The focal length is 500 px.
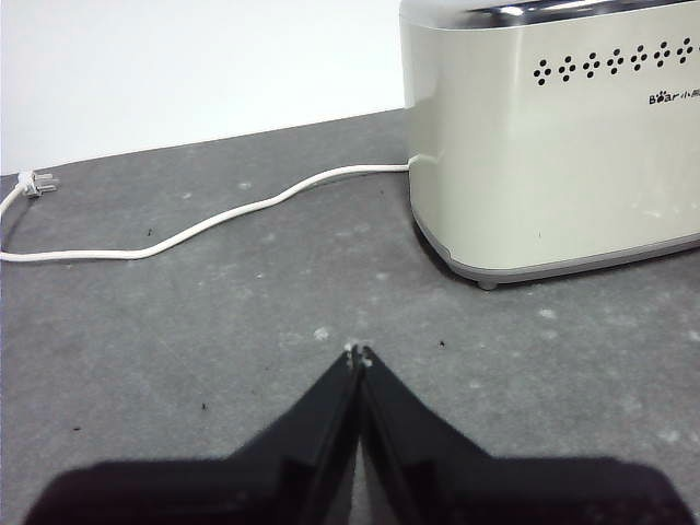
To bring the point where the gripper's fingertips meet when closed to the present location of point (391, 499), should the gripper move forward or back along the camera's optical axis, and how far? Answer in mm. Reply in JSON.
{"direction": "back", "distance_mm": 40}

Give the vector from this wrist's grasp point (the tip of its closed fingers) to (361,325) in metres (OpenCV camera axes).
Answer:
(0.001, 0.012, 0.206)

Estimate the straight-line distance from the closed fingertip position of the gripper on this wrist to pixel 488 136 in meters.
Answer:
0.20

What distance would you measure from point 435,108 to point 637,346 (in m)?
0.18

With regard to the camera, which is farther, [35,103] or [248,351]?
[35,103]

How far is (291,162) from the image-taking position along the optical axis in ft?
2.00

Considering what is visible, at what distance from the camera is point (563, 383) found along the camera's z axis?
0.27 metres

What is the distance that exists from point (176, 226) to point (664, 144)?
1.345ft

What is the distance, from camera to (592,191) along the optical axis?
29.7cm

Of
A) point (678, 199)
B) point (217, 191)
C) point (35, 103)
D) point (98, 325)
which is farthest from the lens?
point (35, 103)

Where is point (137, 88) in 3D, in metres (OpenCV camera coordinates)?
(-0.297, -0.236, 0.672)

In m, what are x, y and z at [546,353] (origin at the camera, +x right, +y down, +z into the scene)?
(0.109, 0.053, 0.288)

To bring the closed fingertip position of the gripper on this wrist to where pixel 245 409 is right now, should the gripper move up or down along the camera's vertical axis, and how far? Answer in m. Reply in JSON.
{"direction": "down", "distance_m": 0.053}

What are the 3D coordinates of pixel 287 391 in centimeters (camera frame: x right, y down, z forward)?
(-4.1, 7.4, 28.7)

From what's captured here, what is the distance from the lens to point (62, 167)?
69.1cm

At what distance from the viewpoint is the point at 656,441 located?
0.23 meters

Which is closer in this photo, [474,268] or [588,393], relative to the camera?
[588,393]

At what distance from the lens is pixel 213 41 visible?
26.16 inches

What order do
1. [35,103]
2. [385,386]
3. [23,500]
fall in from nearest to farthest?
[385,386] < [23,500] < [35,103]

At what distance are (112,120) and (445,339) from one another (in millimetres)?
596

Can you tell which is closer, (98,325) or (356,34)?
(98,325)

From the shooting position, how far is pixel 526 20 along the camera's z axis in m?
0.25

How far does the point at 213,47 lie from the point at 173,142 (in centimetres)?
14.5

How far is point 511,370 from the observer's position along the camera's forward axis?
0.921 ft

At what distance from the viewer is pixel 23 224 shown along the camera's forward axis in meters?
0.54

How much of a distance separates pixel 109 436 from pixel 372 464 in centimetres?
22.8

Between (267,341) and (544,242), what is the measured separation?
188 millimetres
